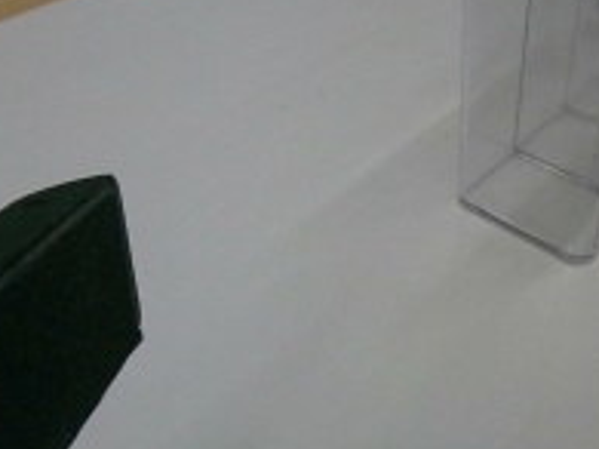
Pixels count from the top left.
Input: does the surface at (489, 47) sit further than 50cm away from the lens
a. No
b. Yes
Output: a. No
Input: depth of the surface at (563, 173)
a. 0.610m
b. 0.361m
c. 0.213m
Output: c. 0.213m
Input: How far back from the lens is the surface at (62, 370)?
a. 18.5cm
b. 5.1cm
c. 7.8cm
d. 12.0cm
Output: c. 7.8cm
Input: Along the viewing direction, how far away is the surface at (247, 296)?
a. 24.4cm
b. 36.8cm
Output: a. 24.4cm
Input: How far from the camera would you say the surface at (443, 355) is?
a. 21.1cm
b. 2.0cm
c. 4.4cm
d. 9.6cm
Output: a. 21.1cm
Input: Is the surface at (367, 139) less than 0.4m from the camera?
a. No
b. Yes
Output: b. Yes
